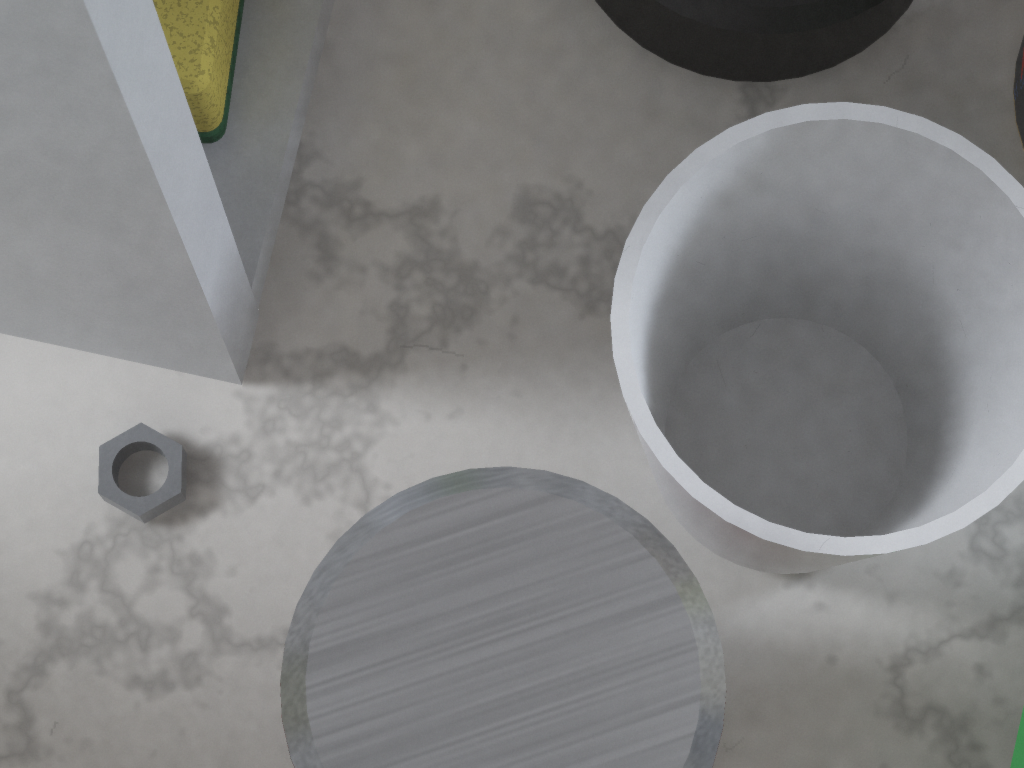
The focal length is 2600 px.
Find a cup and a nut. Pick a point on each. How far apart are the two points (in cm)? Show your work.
Cup: pixel (826, 336), depth ~ 51.5 cm
Nut: pixel (130, 446), depth ~ 50.7 cm
Gap across the image ~ 13.8 cm
Depth gap = 51.5 - 50.7 = 0.8 cm
Distance = sqrt(gap across the image**2 + depth gap**2) = sqrt(13.8**2 + 0.8**2) = 13.8 cm
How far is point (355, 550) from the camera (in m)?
0.386
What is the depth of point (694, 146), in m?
0.528
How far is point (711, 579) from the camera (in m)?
0.508
